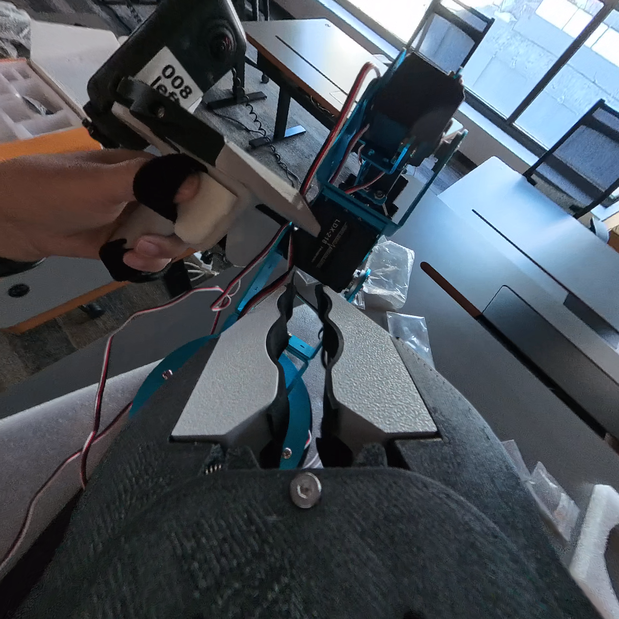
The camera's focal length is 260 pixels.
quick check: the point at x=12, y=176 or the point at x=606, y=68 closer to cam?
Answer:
the point at x=12, y=176
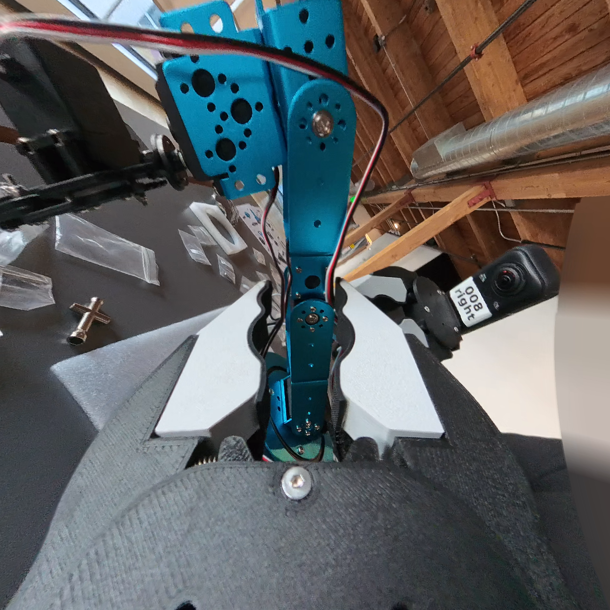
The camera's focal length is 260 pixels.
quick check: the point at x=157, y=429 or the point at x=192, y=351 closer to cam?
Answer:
the point at x=157, y=429
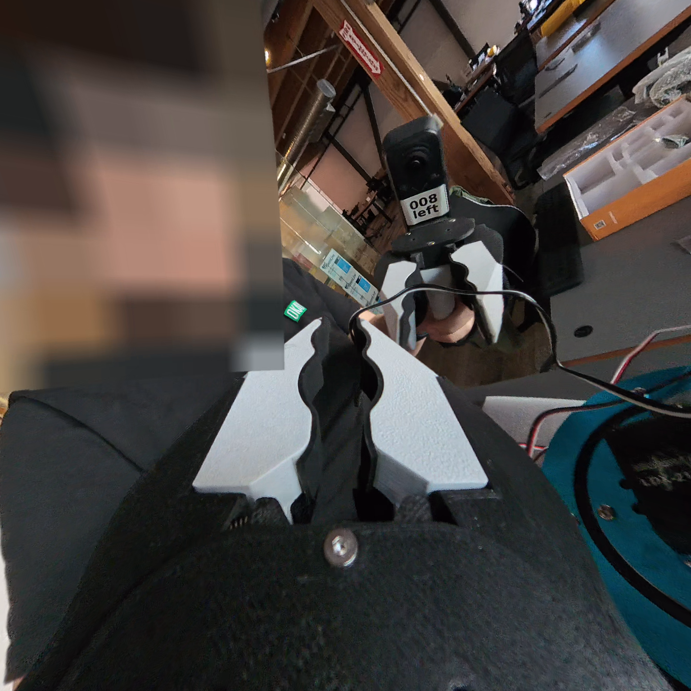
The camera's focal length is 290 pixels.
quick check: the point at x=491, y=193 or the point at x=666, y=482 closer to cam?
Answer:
the point at x=666, y=482
